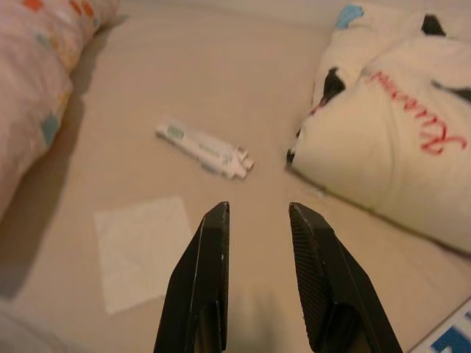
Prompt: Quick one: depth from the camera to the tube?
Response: around 0.410 metres

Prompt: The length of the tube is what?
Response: around 0.145 metres

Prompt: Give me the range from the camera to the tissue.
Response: around 0.316 metres

